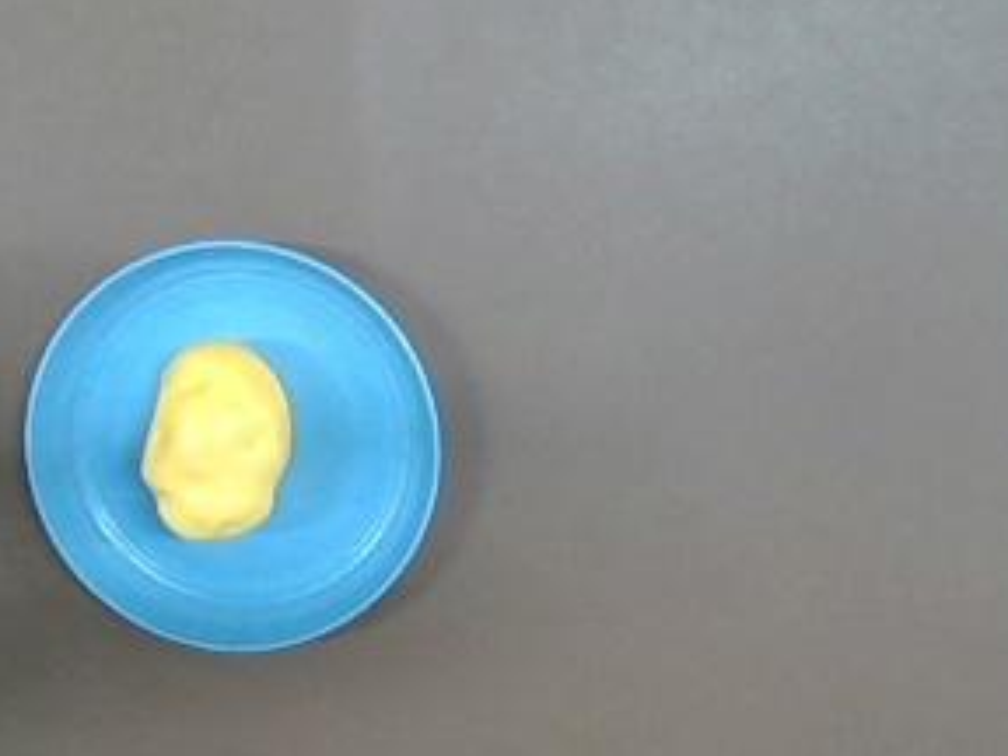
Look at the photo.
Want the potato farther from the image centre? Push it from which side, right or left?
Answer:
right
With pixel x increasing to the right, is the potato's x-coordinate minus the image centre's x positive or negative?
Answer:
negative
